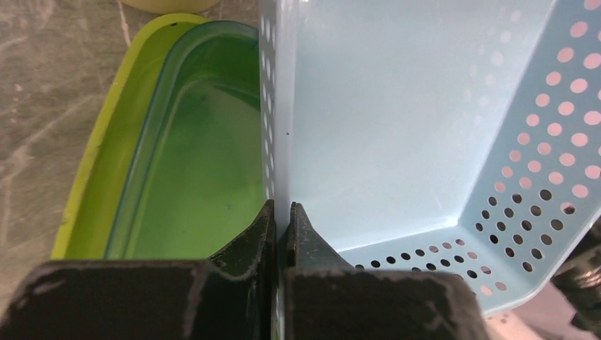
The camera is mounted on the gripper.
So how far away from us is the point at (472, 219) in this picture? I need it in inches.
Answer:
10.8
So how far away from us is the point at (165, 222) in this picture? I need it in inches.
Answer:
13.8
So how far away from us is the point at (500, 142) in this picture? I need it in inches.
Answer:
9.6
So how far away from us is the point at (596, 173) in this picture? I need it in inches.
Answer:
7.7
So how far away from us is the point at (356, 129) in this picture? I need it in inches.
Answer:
8.1
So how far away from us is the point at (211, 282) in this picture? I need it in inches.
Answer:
1.4
